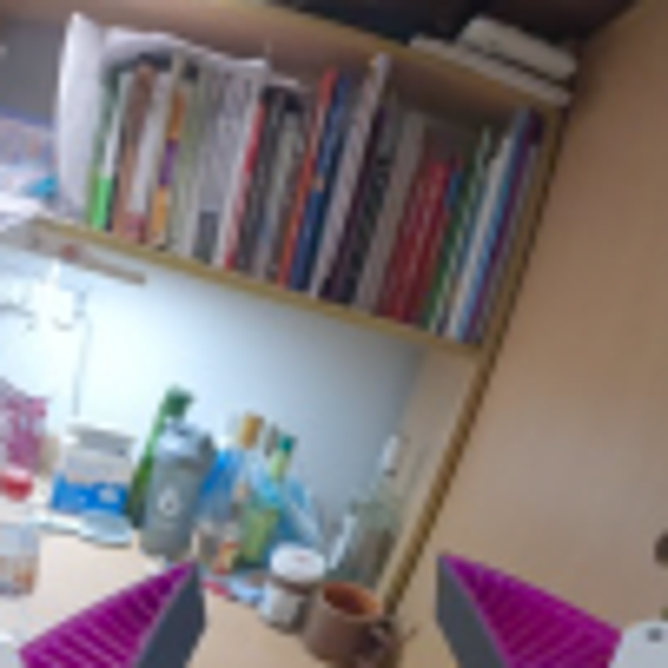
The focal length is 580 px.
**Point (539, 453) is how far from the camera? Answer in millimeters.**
589 mm

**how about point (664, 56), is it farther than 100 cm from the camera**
Nope

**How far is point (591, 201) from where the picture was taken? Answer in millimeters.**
637 mm

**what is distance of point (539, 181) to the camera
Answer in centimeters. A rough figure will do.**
76 cm

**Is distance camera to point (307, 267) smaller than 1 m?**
Yep

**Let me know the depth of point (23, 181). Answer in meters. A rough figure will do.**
0.78 m

